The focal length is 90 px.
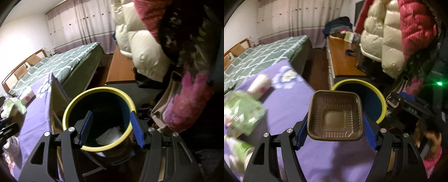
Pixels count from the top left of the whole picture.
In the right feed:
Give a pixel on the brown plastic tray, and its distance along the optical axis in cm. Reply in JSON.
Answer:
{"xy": [335, 115], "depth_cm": 11.5}

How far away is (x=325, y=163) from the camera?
127 millimetres

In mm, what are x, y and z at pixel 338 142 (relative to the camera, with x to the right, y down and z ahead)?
(8, 105, 161)

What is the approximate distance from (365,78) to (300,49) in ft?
3.411

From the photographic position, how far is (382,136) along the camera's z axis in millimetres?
64

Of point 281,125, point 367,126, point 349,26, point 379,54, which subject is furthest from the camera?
point 349,26

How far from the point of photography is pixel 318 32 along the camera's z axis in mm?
2159

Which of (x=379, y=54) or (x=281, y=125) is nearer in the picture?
(x=281, y=125)

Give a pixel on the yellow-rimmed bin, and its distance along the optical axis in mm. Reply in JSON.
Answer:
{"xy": [381, 98], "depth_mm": 331}

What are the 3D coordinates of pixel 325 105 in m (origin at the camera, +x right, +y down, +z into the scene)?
(-0.014, 0.018, 0.119)

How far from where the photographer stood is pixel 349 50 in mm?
927

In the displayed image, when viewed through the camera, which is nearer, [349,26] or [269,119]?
[269,119]

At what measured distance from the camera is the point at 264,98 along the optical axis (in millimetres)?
218

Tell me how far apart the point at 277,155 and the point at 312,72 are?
1648mm

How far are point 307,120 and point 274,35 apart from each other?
327.8cm

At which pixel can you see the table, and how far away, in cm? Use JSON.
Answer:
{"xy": [291, 101], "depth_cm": 22.4}

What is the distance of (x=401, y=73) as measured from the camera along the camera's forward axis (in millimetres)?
305

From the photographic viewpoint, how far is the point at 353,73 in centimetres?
64.7

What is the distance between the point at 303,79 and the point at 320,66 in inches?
63.97

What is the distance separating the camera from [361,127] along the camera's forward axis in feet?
0.300
